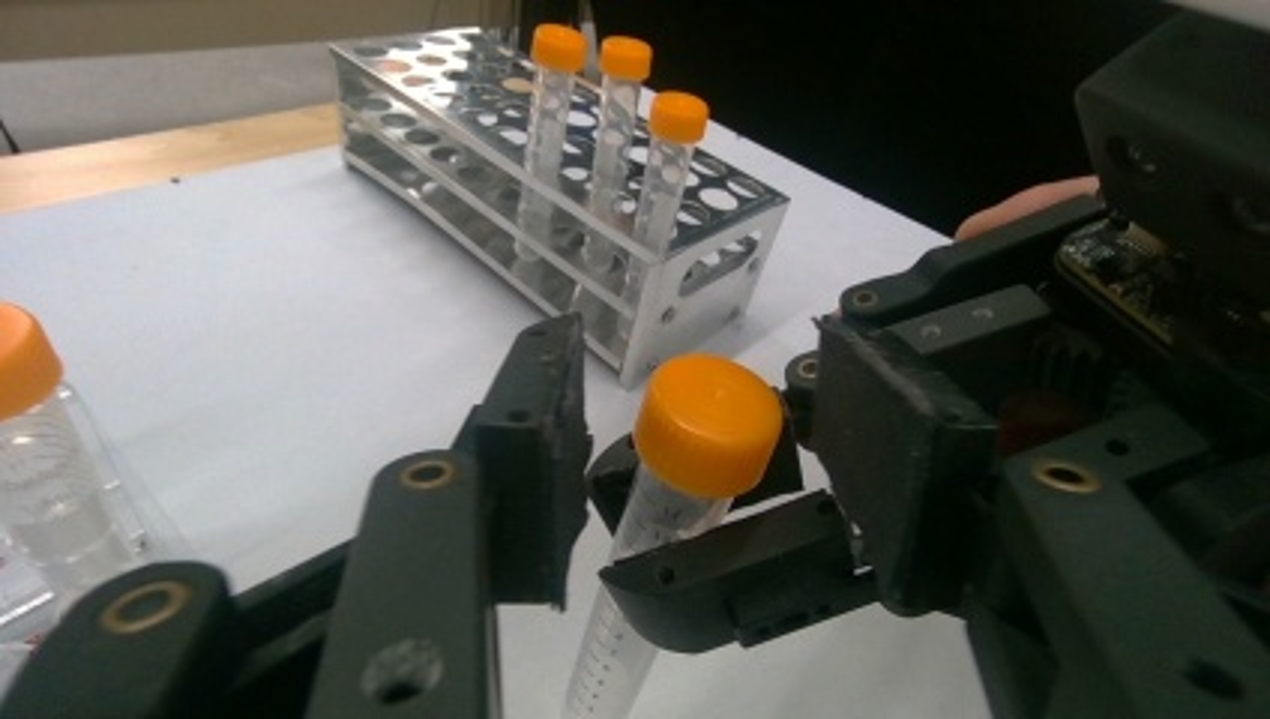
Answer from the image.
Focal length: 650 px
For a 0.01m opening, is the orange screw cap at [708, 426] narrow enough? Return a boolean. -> False
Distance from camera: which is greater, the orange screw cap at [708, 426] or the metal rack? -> The metal rack
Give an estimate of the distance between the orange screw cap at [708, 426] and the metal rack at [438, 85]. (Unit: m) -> 0.314m
